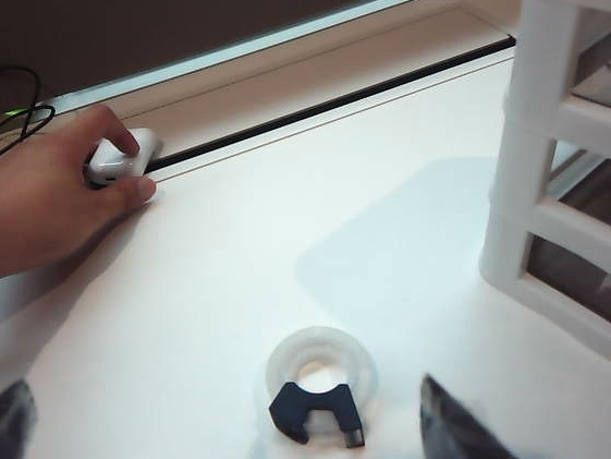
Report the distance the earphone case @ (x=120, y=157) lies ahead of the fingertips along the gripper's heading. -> 26.4 centimeters
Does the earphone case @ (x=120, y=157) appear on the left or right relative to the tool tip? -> Left
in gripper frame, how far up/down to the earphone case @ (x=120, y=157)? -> Down 6.9 centimeters
